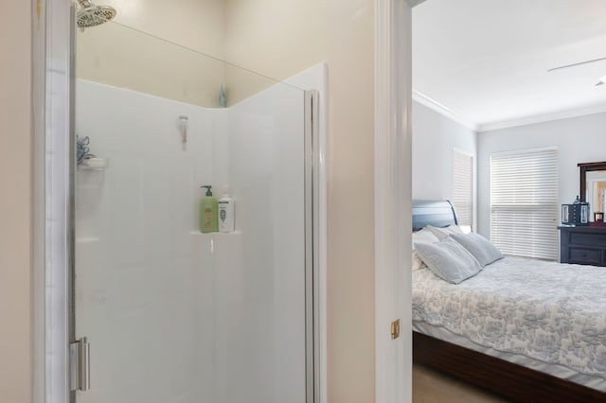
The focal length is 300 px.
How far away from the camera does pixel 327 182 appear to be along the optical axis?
1177 millimetres

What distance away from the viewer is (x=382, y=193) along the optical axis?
98 cm

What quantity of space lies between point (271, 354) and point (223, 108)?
138cm

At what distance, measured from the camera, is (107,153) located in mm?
1377

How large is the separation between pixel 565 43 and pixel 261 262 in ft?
9.45

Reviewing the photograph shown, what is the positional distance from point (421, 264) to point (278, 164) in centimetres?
194

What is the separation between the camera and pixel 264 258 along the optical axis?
1.48m

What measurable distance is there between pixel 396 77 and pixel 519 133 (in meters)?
4.72

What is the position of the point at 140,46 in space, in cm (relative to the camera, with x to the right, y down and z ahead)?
(-82, -78, 152)

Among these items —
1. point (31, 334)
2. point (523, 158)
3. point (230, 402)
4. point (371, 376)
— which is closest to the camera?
point (31, 334)

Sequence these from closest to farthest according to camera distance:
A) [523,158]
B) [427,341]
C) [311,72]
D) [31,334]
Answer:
[31,334], [311,72], [427,341], [523,158]

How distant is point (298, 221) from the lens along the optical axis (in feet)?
4.21

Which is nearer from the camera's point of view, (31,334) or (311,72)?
(31,334)

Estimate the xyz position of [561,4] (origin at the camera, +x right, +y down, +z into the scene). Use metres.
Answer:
(1.63, -1.25, 1.90)

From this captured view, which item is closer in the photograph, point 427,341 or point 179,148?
point 179,148

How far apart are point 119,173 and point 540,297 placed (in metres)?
2.67

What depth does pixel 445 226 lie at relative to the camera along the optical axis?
363 cm

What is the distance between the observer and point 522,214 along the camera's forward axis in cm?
455

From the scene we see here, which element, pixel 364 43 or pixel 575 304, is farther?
pixel 575 304

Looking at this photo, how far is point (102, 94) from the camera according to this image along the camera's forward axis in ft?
4.47

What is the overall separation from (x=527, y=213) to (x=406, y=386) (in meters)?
4.63

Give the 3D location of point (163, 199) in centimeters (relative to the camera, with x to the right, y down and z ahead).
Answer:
(-74, -1, 160)

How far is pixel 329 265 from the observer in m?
1.18
